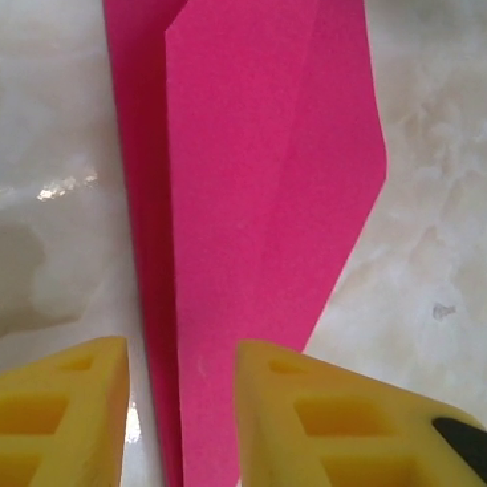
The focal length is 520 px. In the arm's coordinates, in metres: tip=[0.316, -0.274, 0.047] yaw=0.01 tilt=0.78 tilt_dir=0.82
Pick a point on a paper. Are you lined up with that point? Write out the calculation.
Paper: pixel (262, 63)
Spot straight below the gripper: (104, 330)
Gap right in the image ≈ 0.047 m
Gap up in the image ≈ 0.070 m
Image right, in the arm's axes = (cos(yaw), sin(yaw)) = (cos(0.01), sin(0.01)) = (1.000, 0.010)
Image up, in the arm's axes = (-sin(yaw), cos(yaw)) = (-0.010, 1.000)
Move = gap right × image right + gap up × image up = 0.047 × (1.000, 0.010) + 0.070 × (-0.010, 1.000) = (0.046, 0.070) m
Goal = tip + move = (0.316, -0.274) + (0.046, 0.070) = (0.362, -0.204) m
Distance to move = √(0.046² + 0.070²) = 0.084 m
Lined up (within 0.02 m)? 0.084 ≥ 0.02, so no
